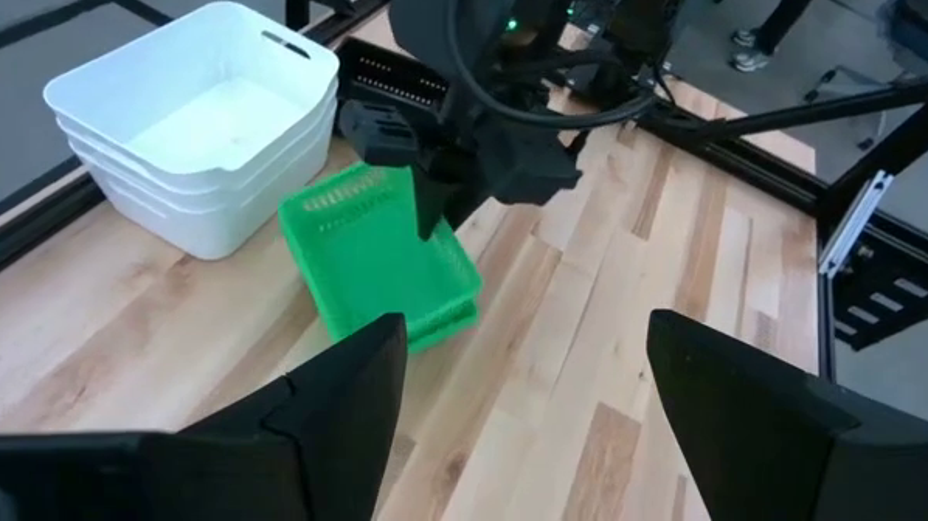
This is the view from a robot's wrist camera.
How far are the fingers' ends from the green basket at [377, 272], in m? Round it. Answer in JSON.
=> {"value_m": 0.37}
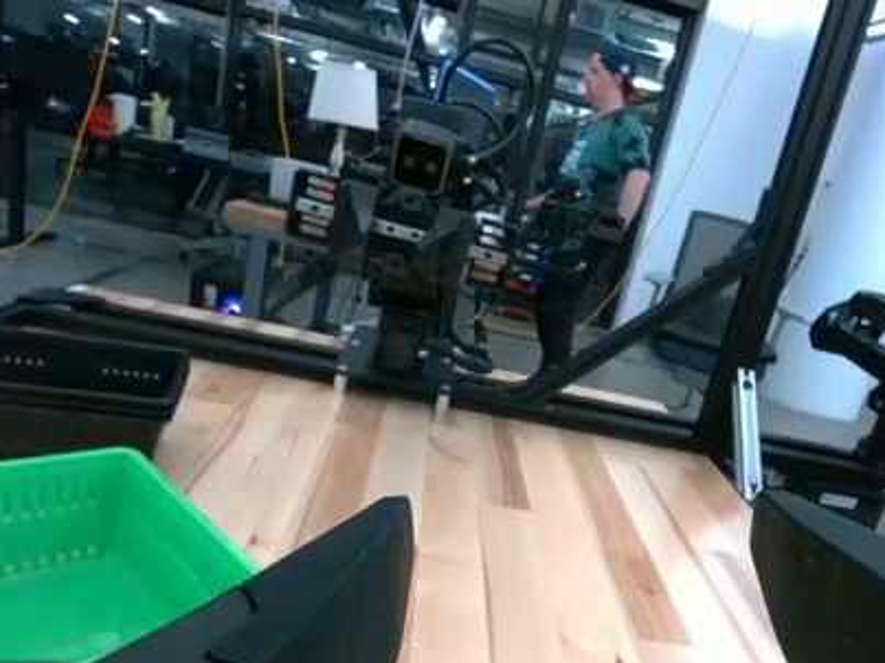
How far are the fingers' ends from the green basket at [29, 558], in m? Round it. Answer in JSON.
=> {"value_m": 0.34}
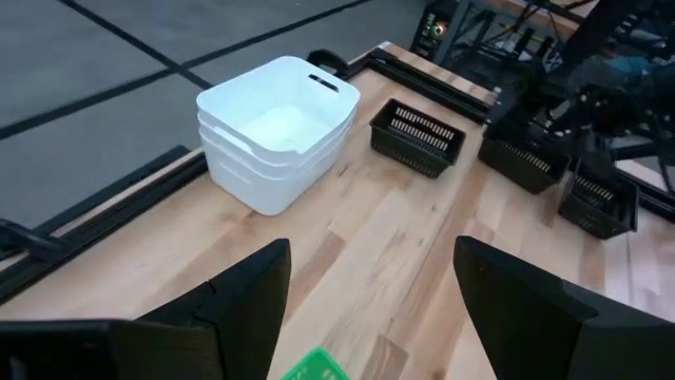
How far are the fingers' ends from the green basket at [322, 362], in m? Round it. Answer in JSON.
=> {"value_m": 0.28}
